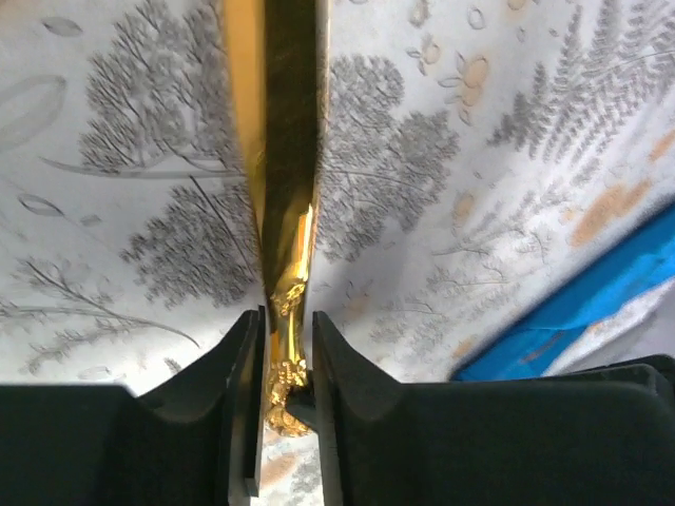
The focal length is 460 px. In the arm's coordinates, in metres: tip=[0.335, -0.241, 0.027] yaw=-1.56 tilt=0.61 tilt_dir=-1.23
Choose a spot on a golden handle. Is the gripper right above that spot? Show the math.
Golden handle: at (276, 28)
Spot straight below the gripper: (286, 314)
Error right in the picture ≈ 0.004 m
Error up in the picture ≈ 0.084 m
Picture right, in the arm's axes = (cos(yaw), sin(yaw)) = (cos(-1.56), sin(-1.56)) = (0.011, -1.000)
Picture up, in the arm's axes = (-sin(yaw), cos(yaw)) = (1.000, 0.011)
Move = error right × picture right + error up × picture up = 0.004 × (0.011, -1.000) + 0.084 × (1.000, 0.011) = (0.084, -0.003) m
New position = tip + move = (0.335, -0.241) + (0.084, -0.003) = (0.419, -0.244) m
Distance to move = √(0.084² + (-0.003)²) = 0.084 m
Lined up (within 0.02 m)? 0.084 ≥ 0.02, so no
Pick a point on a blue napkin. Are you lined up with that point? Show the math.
Blue napkin: at (664, 248)
Spot straight below the gripper: (286, 314)
Error right in the picture ≈ 0.328 m
Error up in the picture ≈ -0.101 m, after correcting for the viewing angle (in raw pixels, the point is above the landing spot)
Picture right, in the arm's axes = (cos(yaw), sin(yaw)) = (cos(-1.56), sin(-1.56)) = (0.011, -1.000)
Picture up, in the arm's axes = (-sin(yaw), cos(yaw)) = (1.000, 0.011)
Move = error right × picture right + error up × picture up = 0.328 × (0.011, -1.000) + (-0.101) × (1.000, 0.011) = (-0.097, -0.329) m
New position = tip + move = (0.335, -0.241) + (-0.097, -0.329) = (0.238, -0.570) m
Distance to move = √((-0.097)² + (-0.329)²) = 0.343 m
Lined up (within 0.02 m)? 0.343 ≥ 0.02, so no
